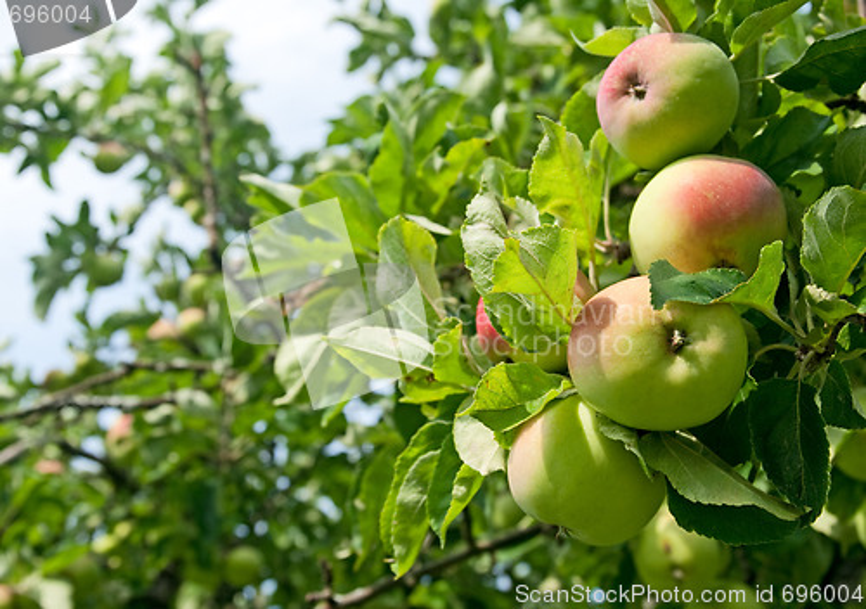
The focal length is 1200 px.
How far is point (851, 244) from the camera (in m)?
0.489
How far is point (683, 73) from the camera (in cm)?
53.9
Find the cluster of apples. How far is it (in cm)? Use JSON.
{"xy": [622, 317], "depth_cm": 48.9}
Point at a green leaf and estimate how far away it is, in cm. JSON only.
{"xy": [705, 474], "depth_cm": 49.3}
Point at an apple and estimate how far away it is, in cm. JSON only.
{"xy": [657, 358], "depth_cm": 48.1}
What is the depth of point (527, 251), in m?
0.500
